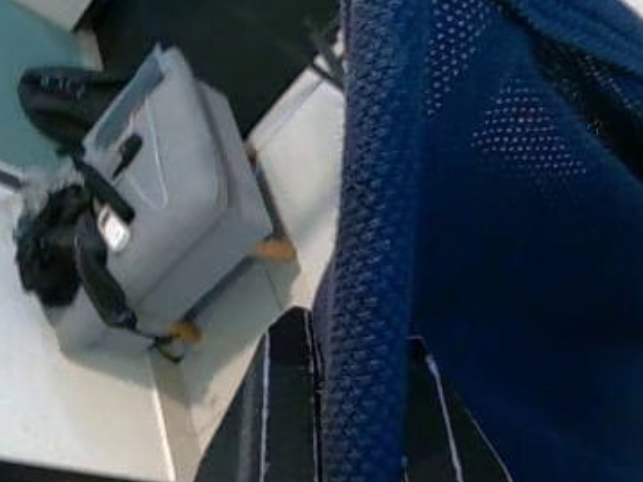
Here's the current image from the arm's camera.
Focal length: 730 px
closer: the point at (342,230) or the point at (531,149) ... point at (342,230)
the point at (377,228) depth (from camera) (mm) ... 71
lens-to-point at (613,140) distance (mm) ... 114
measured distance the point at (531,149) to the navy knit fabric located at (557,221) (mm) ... 13
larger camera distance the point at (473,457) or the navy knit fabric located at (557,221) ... navy knit fabric located at (557,221)
